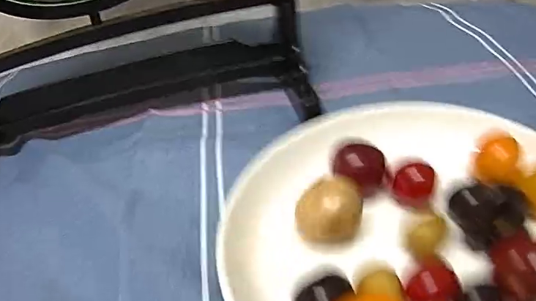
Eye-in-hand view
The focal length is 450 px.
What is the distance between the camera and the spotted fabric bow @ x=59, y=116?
I can't answer that: there isn't a spotted fabric bow in the photo.
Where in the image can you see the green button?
I can't tell, because I don't see any green button.
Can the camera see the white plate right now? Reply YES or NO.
YES
